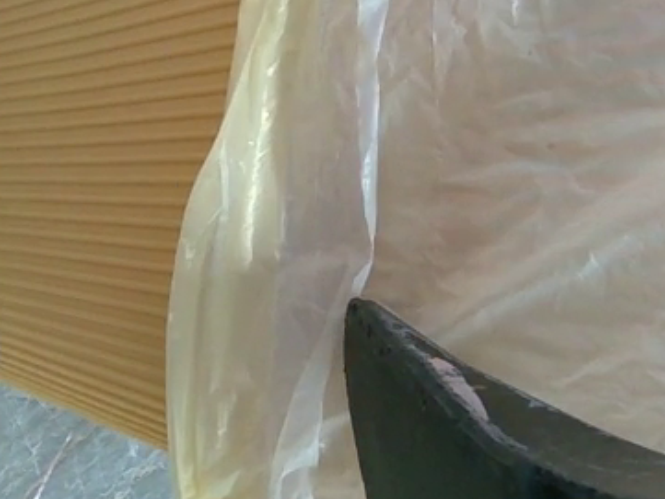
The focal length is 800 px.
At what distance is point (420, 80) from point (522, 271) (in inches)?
1.55

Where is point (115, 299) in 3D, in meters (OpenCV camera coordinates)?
(-0.053, 0.012, 0.189)

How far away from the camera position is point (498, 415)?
9.7 centimetres

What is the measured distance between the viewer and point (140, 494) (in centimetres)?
35.9

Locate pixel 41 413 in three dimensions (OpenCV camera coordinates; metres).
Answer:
(-0.116, 0.066, 0.304)

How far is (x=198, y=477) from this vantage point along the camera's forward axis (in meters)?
0.159

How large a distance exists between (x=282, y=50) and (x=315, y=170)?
0.071ft

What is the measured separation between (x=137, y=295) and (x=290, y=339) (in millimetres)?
52

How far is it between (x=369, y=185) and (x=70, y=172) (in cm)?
9.6

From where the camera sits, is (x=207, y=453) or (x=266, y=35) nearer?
(x=266, y=35)

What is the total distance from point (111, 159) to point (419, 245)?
0.275 feet

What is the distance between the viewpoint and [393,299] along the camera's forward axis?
15.7 centimetres

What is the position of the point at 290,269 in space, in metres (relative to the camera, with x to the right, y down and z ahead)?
(-0.008, 0.004, 0.146)

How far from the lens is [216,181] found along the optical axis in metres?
0.142

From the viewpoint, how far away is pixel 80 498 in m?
0.327

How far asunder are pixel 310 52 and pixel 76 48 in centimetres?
10.0

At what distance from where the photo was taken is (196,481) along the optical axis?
0.159 metres

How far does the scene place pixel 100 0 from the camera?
0.676 ft

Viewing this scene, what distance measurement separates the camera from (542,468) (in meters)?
0.079
